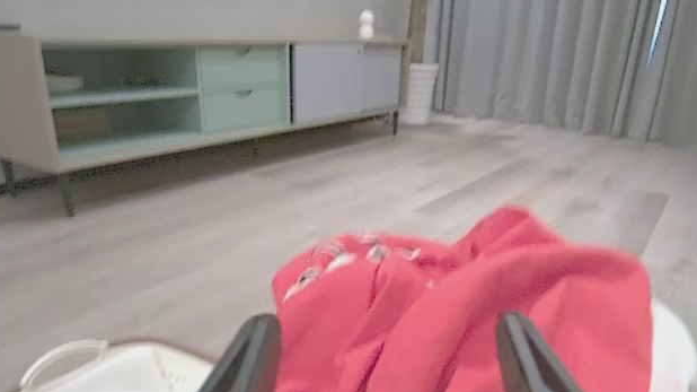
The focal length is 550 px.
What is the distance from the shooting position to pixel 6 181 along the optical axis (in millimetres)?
1884

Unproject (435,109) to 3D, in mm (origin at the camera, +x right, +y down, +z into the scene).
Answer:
(650, -631, 4189)

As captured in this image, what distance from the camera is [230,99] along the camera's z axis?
2150 millimetres

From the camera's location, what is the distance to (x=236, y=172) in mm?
2288

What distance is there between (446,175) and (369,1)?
1451 mm

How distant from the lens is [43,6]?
6.288 ft

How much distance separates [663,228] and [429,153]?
1223 mm

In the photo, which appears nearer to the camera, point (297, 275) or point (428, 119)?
point (297, 275)

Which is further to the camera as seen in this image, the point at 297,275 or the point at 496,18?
the point at 496,18

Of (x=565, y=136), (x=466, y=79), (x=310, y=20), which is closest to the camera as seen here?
(x=310, y=20)

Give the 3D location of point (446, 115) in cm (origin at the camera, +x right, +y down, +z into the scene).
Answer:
(69.4, -55.7, 399.9)

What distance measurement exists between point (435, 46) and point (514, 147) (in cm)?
138.3

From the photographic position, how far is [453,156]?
2749mm

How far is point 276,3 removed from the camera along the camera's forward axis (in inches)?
109.15

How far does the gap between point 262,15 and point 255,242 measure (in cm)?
148.3

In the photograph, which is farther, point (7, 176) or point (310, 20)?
point (310, 20)

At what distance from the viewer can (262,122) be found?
7.540ft

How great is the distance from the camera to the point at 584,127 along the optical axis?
3636 millimetres

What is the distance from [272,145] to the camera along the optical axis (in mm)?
2809

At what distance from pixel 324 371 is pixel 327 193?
182.3 centimetres

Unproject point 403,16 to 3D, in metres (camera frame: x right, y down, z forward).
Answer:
(0.354, -1.123, 3.698)

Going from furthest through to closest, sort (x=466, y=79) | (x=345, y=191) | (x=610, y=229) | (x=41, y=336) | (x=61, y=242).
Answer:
(x=466, y=79) > (x=345, y=191) > (x=610, y=229) > (x=61, y=242) > (x=41, y=336)

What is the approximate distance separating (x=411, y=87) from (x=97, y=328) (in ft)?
8.59
